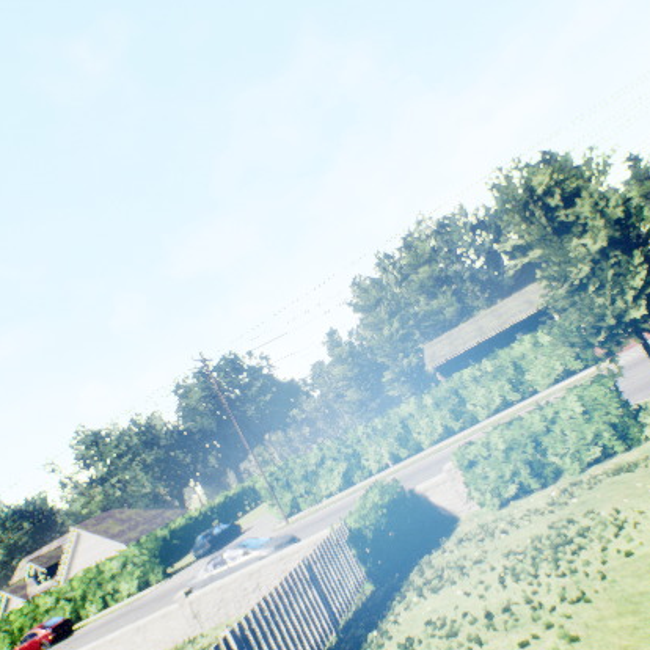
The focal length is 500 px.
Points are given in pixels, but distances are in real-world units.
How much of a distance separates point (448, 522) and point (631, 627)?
31.8 ft

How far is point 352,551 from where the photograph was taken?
991 cm

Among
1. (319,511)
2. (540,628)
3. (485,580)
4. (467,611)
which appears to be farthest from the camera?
(319,511)

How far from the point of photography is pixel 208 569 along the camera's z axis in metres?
19.5

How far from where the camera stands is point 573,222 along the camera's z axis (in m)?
11.5

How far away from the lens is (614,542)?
564 centimetres

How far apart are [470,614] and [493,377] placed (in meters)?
25.5

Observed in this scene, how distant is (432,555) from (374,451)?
19.9m

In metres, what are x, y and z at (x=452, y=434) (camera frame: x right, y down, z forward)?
(8.03, 6.97, 30.46)

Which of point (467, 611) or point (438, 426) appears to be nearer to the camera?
point (467, 611)

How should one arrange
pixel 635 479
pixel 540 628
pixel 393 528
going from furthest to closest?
pixel 393 528 → pixel 635 479 → pixel 540 628

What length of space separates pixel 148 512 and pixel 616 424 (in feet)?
179

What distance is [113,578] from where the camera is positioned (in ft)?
122

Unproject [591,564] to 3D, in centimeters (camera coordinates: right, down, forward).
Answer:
(306, 277, 539)

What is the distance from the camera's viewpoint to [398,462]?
31204 mm

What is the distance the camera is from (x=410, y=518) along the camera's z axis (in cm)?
1278

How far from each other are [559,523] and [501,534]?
4.63 ft

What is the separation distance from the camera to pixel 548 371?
88.6 feet

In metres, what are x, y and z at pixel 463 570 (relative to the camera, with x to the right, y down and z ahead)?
(2.21, 3.92, 7.51)

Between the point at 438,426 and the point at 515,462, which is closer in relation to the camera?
the point at 515,462

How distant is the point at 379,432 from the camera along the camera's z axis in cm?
3024

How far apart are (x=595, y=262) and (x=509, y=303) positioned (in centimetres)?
3555

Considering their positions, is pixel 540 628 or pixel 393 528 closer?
pixel 540 628
